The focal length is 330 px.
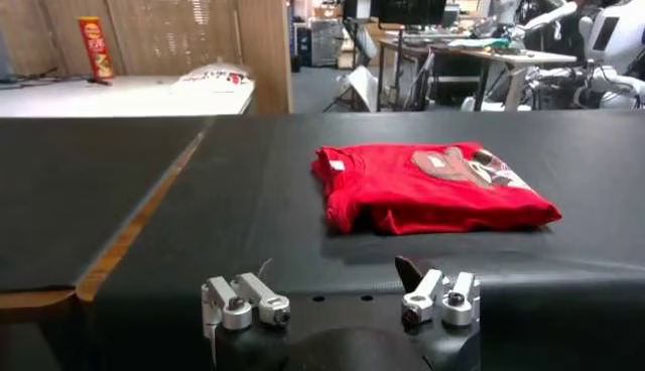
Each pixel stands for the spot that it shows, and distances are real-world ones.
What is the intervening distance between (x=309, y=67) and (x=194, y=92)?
19.056 ft

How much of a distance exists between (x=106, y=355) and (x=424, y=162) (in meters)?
0.416

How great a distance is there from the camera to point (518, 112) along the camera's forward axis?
0.804 metres

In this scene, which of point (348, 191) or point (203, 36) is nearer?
point (348, 191)

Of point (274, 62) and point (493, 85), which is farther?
point (493, 85)

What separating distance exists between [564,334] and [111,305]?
0.414 m

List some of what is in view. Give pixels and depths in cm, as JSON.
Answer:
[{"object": "shirt", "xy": [428, 186], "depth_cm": 40.2}]

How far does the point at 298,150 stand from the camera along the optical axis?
0.601 meters

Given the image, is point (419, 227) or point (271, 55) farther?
point (271, 55)

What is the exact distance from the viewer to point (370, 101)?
3.421 meters

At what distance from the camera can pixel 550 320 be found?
0.304m

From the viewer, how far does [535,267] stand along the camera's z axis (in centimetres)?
32.8

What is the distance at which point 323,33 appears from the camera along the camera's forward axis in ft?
20.315

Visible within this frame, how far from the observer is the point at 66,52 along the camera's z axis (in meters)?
1.477

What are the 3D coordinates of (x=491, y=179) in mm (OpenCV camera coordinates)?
(221, -8, 432)

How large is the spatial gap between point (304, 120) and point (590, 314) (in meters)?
0.595

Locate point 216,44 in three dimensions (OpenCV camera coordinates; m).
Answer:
(-0.457, -0.604, 1.408)

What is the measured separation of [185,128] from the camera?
2.314ft
